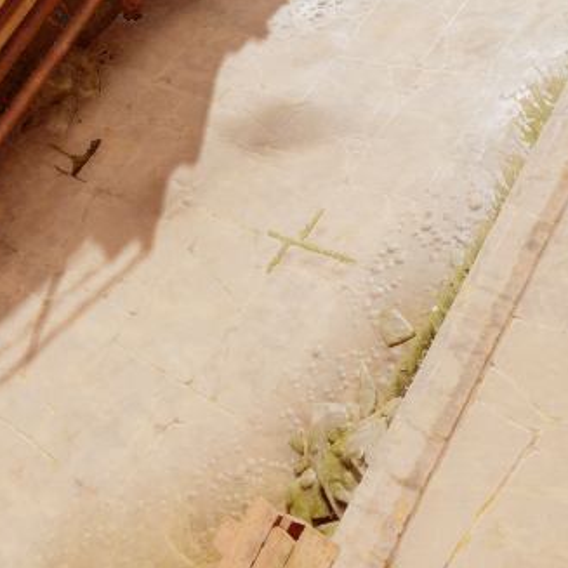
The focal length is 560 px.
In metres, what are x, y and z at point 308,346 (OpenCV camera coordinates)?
(0.22, 0.54, 4.66)

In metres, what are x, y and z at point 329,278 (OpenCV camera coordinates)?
(0.42, -0.03, 4.99)

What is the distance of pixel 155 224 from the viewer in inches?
247

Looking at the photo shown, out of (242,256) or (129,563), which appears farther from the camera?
(242,256)

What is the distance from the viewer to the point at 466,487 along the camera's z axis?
9.45 feet

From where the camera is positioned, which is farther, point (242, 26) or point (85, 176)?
point (242, 26)

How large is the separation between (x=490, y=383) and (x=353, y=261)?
2.11 metres

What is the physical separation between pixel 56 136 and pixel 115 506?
484 cm

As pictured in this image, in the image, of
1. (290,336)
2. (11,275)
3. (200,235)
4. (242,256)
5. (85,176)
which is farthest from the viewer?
(85,176)

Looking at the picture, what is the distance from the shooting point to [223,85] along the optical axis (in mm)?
7135

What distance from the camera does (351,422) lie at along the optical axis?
4.00 metres

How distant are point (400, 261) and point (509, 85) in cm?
222

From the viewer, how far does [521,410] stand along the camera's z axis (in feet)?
9.58

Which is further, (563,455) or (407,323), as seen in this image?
(407,323)

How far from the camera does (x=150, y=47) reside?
7.78m

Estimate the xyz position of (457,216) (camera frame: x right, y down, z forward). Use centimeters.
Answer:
(150, -56, 472)

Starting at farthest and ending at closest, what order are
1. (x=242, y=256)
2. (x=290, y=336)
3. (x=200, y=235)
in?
(x=200, y=235) → (x=242, y=256) → (x=290, y=336)

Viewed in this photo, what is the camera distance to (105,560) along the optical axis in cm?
422

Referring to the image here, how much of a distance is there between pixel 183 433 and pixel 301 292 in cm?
159

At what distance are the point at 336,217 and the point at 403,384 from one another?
79.0 inches

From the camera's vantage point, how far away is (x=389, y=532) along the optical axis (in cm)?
294

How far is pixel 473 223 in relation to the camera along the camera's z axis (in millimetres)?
4587

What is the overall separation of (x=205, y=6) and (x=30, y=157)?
3164 mm
